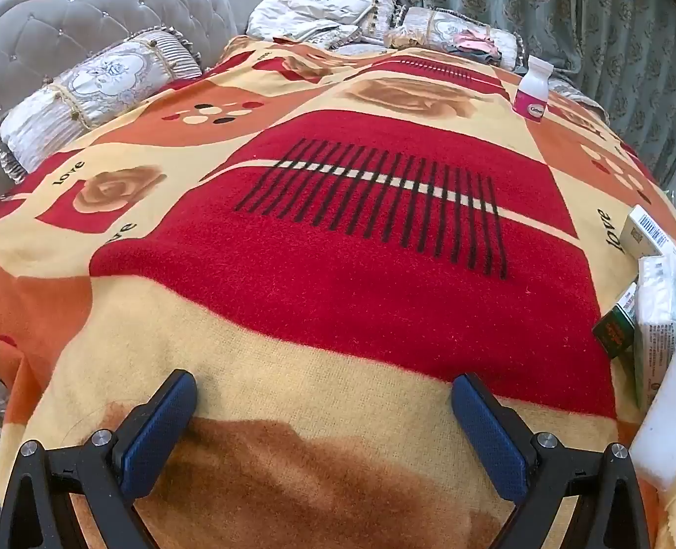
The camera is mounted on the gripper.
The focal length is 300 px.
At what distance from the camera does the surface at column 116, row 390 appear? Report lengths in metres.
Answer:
Its depth is about 0.095 metres.
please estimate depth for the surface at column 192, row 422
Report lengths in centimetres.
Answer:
I'd say 9.1 centimetres.
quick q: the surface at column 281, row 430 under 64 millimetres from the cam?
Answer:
no
